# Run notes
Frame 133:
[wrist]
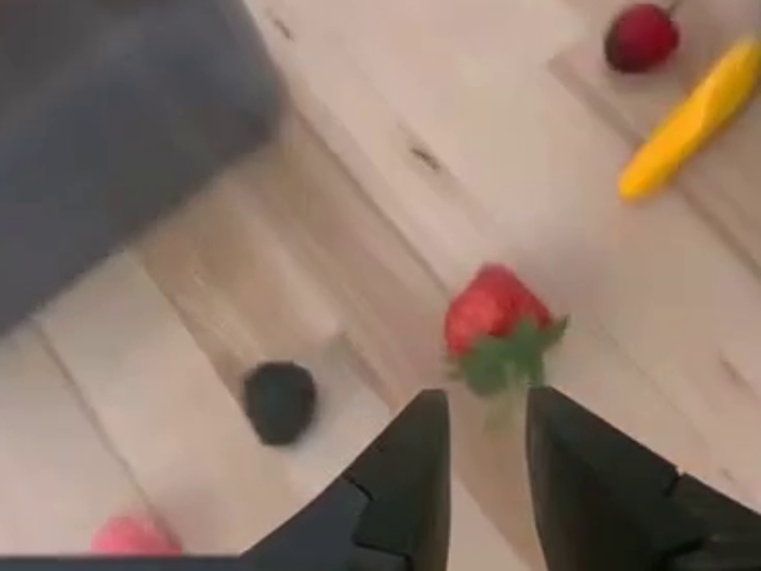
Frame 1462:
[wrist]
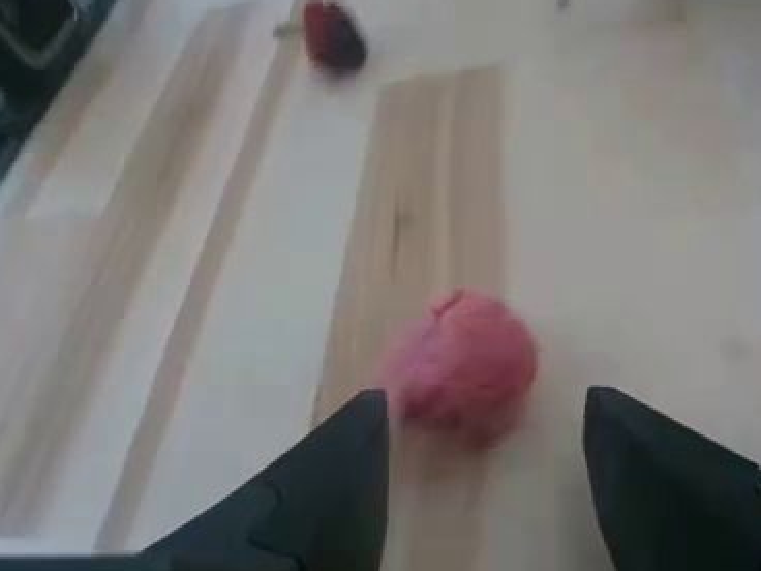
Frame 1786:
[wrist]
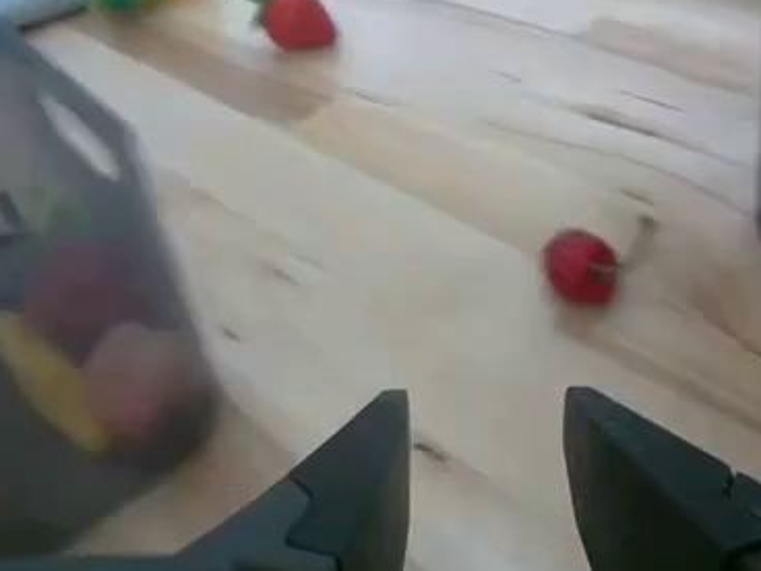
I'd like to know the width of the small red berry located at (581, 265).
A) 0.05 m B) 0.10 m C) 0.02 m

C) 0.02 m

